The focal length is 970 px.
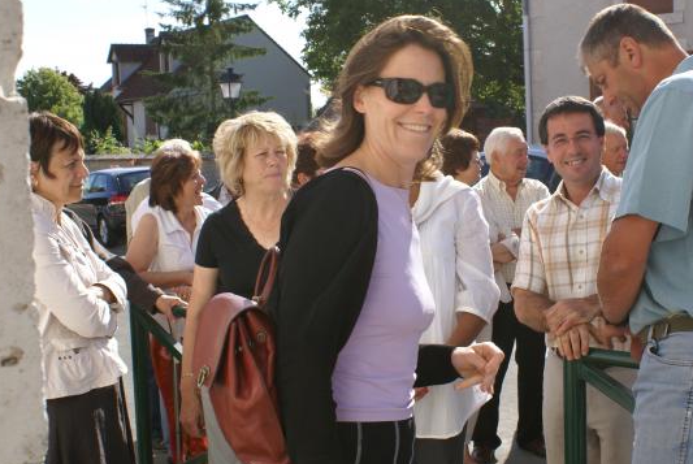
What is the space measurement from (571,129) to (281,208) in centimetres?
123

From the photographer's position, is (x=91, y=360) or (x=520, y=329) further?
(x=520, y=329)

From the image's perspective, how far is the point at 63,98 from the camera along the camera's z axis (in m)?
69.8

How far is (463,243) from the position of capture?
12.2 ft

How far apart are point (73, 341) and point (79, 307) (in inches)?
6.8

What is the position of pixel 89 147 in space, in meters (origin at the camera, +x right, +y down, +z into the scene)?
(-13.77, -4.53, 52.71)

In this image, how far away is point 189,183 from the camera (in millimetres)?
5714

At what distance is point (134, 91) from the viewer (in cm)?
6412

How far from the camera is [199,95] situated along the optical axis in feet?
155

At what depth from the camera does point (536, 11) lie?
70.6ft

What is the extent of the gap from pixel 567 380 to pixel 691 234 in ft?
2.84

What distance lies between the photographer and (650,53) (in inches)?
109

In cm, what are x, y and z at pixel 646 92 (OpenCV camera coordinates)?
(88, -41, 280)

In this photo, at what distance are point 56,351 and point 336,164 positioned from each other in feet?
5.98

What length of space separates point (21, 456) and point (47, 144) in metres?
2.43

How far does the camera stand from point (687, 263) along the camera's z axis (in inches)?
97.5

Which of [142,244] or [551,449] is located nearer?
[551,449]

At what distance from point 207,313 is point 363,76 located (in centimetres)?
66

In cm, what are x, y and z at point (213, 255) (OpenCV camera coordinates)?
(-52, 9, 385)

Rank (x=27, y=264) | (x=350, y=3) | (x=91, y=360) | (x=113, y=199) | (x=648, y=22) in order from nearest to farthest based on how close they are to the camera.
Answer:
(x=27, y=264)
(x=648, y=22)
(x=91, y=360)
(x=113, y=199)
(x=350, y=3)

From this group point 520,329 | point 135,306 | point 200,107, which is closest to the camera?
point 135,306

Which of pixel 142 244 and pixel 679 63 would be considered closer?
pixel 679 63

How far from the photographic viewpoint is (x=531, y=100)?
71.5 ft
